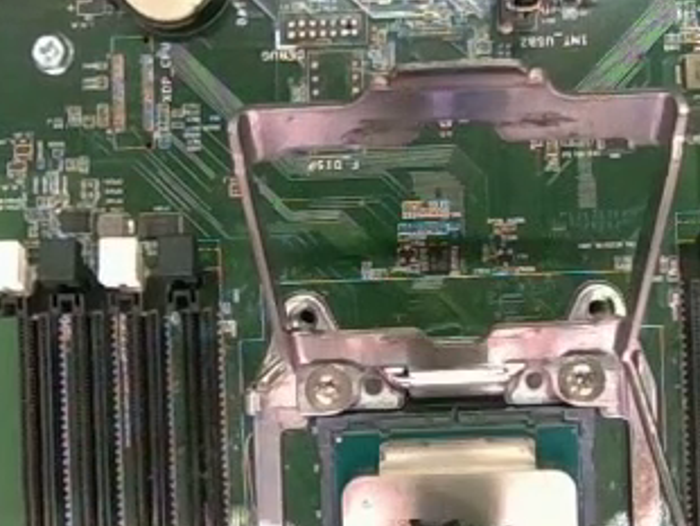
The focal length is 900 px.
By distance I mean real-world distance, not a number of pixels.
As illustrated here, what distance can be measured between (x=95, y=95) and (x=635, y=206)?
4.23 inches

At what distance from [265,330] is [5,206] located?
0.186 feet

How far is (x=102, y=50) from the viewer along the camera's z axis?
17.7 centimetres

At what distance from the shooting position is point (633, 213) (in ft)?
0.556

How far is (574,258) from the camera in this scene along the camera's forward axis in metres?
0.170

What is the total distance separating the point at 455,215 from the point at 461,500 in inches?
2.10

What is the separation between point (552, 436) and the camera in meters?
0.165

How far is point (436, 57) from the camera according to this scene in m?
0.171

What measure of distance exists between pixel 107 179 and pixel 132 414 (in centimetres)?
4.6

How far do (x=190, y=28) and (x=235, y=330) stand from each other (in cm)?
5.9

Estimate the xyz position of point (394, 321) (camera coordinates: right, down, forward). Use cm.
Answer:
(0.9, 1.1, 17.3)

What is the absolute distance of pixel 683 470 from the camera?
16.8 centimetres

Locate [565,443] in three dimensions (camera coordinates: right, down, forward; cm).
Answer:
(4.0, 3.4, 16.5)

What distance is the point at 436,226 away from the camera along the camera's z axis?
17.2cm

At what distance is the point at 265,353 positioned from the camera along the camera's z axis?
17.5 centimetres

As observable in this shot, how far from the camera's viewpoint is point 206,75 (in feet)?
0.575

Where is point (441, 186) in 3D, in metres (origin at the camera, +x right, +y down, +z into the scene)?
(0.018, -0.015, 0.172)
